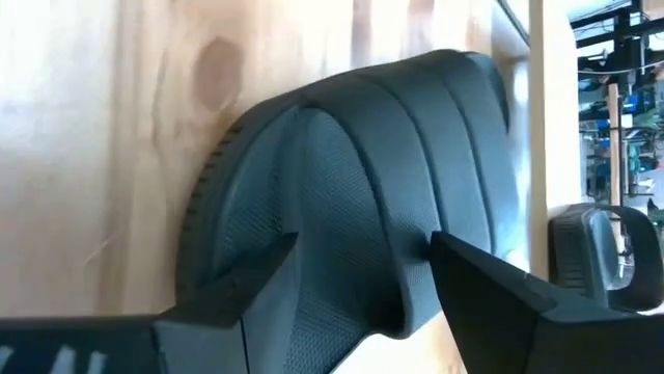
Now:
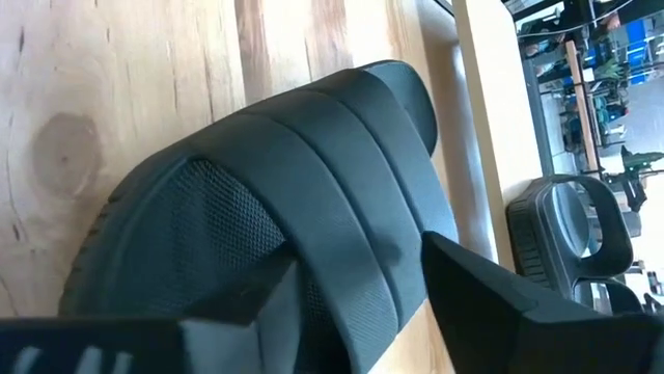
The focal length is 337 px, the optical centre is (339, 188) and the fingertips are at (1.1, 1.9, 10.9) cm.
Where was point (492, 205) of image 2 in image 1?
[535, 217]
